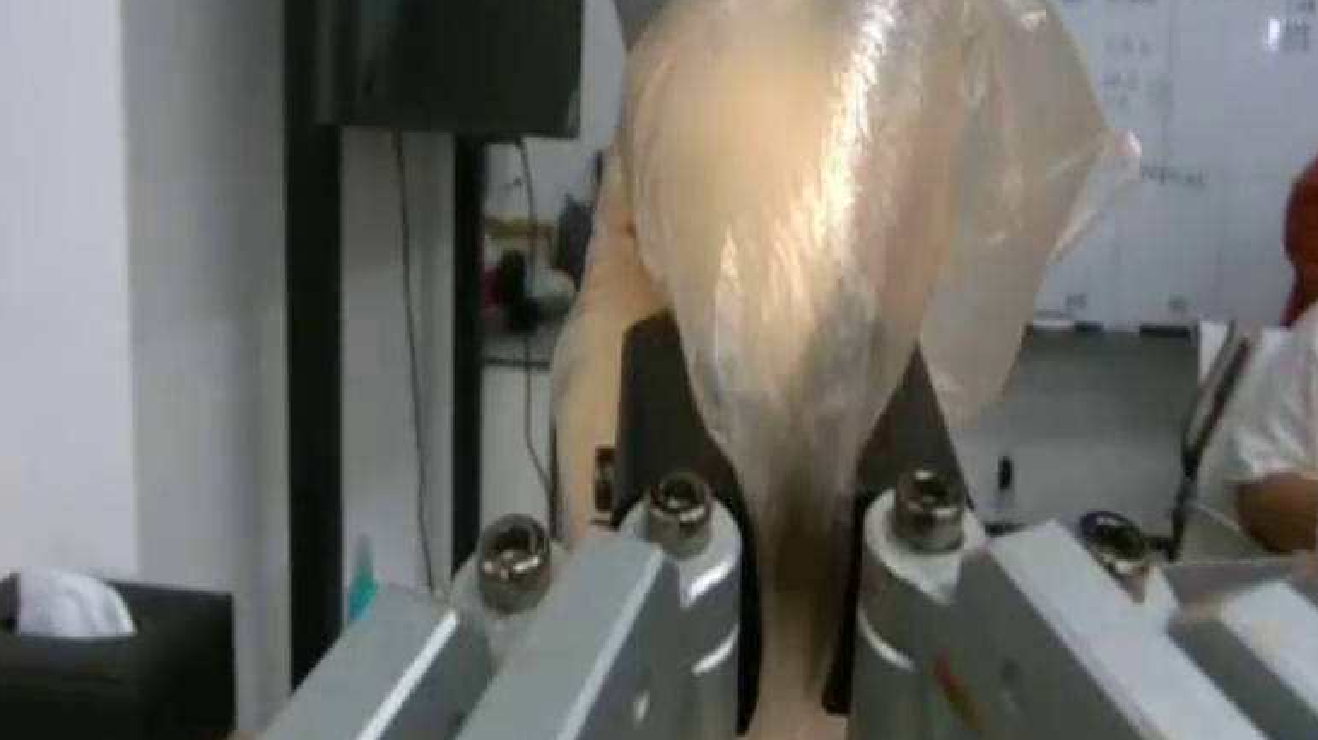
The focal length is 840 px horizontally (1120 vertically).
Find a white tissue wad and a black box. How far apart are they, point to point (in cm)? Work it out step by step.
White tissue wad: pixel (58, 602), depth ≈ 65.8 cm
Black box: pixel (7, 727), depth ≈ 60.0 cm
Offset in the image plane ≈ 5.3 cm
Depth offset = 65.8 − 60.0 = 5.8 cm
Straight-line distance = √(offset in the image plane² + depth offset²) = √(5.3² + 5.8²) = 7.9 cm
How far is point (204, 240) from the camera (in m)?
0.799
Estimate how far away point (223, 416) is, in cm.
84.4
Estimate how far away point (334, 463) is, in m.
0.873
